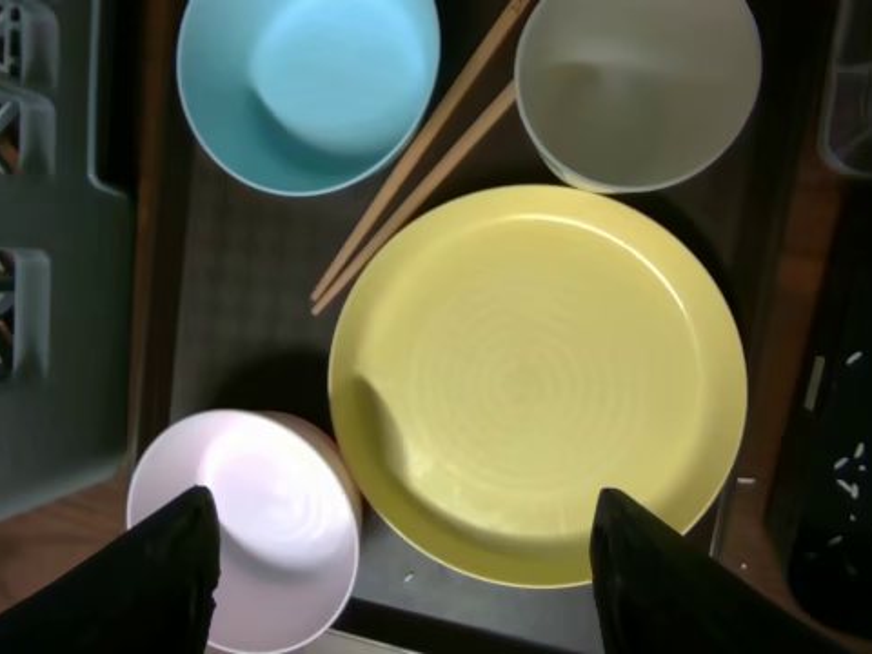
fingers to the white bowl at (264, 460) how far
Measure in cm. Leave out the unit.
23.7
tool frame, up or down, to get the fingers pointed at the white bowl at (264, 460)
down
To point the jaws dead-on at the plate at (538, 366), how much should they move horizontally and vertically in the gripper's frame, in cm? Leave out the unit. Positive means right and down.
(6.6, 6.5)
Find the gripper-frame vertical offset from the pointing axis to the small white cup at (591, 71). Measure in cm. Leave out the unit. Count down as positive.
-6.5
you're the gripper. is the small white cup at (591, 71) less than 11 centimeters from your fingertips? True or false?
False
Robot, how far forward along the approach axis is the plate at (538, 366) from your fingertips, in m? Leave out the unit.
0.179
